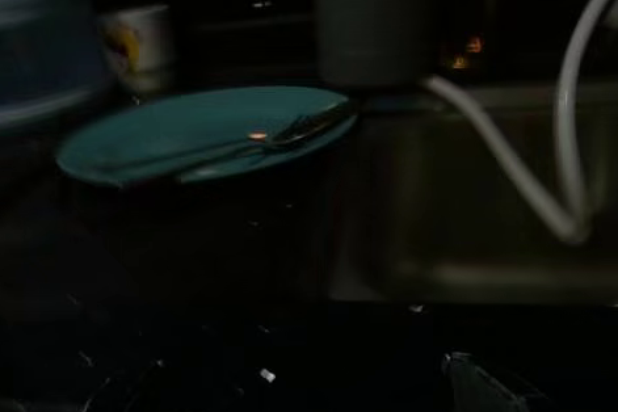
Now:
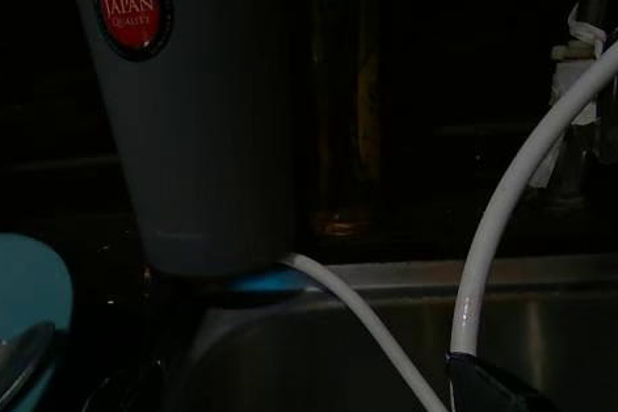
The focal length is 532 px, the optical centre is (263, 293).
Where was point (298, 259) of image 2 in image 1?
[434, 79]
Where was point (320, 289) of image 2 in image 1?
[445, 106]
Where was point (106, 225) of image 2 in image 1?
[275, 72]
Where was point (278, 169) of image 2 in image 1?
[429, 9]
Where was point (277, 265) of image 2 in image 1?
[415, 88]
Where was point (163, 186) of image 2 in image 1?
[351, 18]
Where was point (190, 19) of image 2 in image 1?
out of view
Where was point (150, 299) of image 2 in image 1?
hidden
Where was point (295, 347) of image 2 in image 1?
[426, 147]
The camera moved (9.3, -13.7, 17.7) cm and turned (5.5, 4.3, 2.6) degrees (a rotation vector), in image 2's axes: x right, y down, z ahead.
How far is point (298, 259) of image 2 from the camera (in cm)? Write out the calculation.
Same point in image 1: (434, 79)
Lens distortion: small
Corrected for the turn = (434, 79) rotated by (-5.5, -4.3, -2.6) degrees = (378, 134)
Parallax in y = 134 - 259 = -125 px
Pixels from centre = 134 - 293 = -159 px
Depth = (focal length · move down - pixels from centre · move ahead) / parallax = (532 · (-13.7) - (-159) · 17.7) / (-125) = (-7288.4 - (-2814.3)) / (-125) = -4474.1 / (-125) = 35.8 cm
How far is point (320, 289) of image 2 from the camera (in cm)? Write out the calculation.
Same point in image 1: (445, 106)
Lens distortion: small
Corrected for the turn = (445, 106) rotated by (-5.5, -4.3, -2.6) degrees = (390, 158)
Parallax in y = 158 - 289 = -131 px
Pixels from centre = 158 - 293 = -135 px
Depth = (focal length · move down - pixels from centre · move ahead) / parallax = (532 · (-13.7) - (-135) · 17.7) / (-131) = (-7288.4 - (-2389.5)) / (-131) = -4898.9 / (-131) = 37.4 cm
